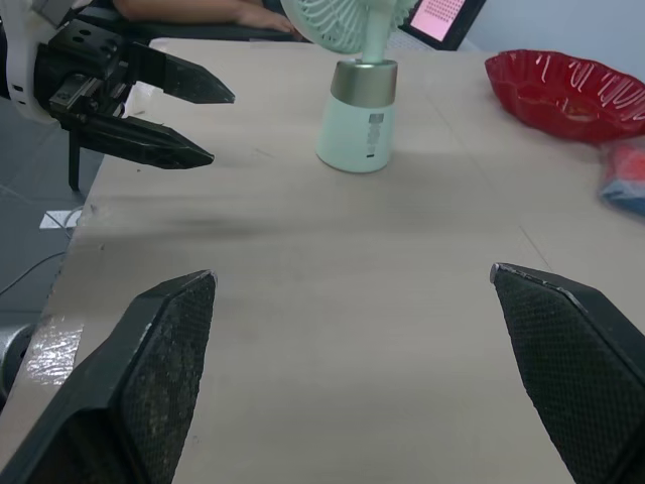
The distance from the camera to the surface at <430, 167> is 42 cm.
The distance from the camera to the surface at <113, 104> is 26 cm.
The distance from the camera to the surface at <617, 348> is 6 cm.
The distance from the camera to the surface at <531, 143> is 49 cm.
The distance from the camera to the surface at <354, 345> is 26 cm.
